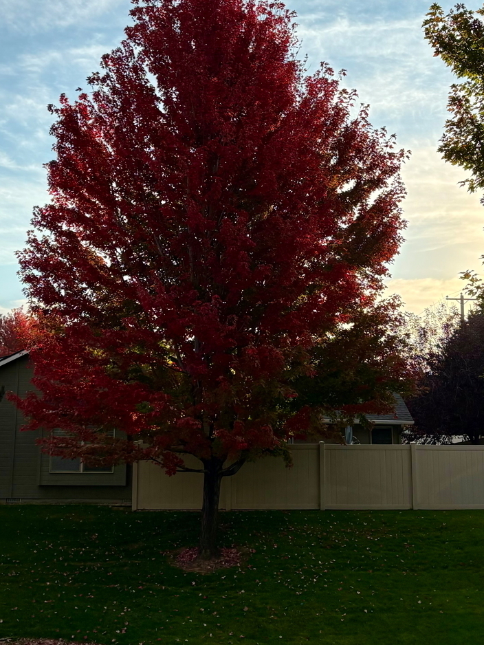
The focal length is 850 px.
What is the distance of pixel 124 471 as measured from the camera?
28.8 meters

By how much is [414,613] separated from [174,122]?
11163 mm

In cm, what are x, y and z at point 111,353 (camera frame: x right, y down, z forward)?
(-278, 64, 1790)

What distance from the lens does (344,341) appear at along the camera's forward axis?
20706 mm

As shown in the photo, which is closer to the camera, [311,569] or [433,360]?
[311,569]

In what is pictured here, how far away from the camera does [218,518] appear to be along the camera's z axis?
75.2 feet

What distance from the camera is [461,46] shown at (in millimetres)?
14409

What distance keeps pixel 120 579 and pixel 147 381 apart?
14.8ft

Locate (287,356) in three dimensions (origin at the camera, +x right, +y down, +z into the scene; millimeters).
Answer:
(982, 733, 18789)

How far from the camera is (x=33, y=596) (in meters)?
18.1

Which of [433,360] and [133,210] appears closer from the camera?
[133,210]

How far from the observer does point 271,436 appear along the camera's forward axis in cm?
1814

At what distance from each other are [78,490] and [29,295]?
12.2 metres

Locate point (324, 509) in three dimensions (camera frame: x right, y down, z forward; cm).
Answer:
(234, 534, 2484)

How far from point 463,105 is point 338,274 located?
5.06 m

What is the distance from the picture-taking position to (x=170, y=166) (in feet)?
59.7

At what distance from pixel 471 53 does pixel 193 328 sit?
7.30m

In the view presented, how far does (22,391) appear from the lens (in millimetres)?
28490

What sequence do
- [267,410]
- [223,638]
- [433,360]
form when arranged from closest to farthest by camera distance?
[223,638] → [267,410] → [433,360]

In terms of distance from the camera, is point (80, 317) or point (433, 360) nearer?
point (80, 317)

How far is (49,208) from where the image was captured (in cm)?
1815

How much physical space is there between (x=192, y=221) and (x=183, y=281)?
1.53m

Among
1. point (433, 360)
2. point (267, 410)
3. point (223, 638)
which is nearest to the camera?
point (223, 638)
